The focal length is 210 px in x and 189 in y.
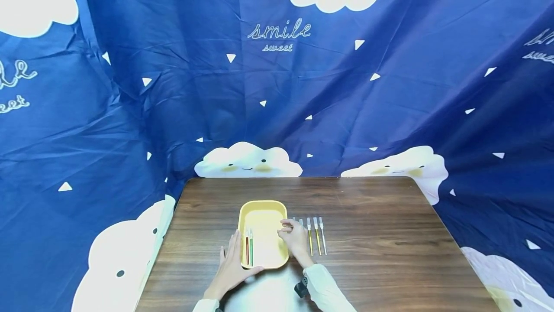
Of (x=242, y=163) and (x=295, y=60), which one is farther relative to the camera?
(x=242, y=163)

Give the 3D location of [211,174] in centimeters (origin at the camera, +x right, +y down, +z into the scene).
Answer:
(-27.3, 9.4, 93.8)

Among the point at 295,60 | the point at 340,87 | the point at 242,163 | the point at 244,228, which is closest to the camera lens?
the point at 295,60

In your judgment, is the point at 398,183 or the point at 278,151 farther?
the point at 398,183

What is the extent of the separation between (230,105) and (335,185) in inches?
22.77

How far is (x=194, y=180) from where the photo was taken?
3.175 feet

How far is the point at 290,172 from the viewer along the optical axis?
3.002 ft

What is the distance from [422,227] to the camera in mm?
752

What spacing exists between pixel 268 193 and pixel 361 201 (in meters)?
0.378

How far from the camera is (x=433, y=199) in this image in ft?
2.661

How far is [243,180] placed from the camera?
98.3cm

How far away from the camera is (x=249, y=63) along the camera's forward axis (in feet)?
1.784

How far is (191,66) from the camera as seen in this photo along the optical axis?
1.825ft

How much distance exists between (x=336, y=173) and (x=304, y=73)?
520 mm

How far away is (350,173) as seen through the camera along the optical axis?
35.83 inches

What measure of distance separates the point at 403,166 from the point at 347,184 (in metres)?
0.234

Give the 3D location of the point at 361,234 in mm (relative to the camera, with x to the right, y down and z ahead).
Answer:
(320, 311, 735)

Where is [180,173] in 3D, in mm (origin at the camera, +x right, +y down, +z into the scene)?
(-378, 83, 854)

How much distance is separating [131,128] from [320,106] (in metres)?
0.527

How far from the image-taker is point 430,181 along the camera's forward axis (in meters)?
0.849

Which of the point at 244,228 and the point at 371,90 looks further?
the point at 244,228

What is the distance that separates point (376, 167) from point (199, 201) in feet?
2.471

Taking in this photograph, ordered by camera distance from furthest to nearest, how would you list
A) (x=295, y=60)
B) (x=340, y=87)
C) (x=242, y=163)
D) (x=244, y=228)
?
(x=242, y=163) > (x=244, y=228) > (x=340, y=87) > (x=295, y=60)
